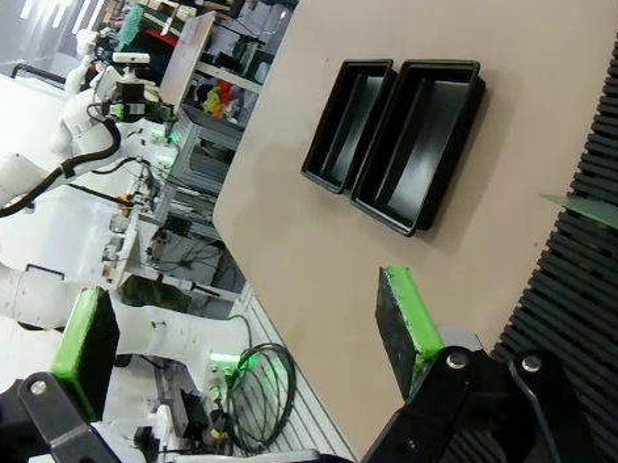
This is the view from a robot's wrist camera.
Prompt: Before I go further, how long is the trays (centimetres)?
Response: Probably 19.0 cm.

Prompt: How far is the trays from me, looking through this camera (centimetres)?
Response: Estimated at 52.9 cm.

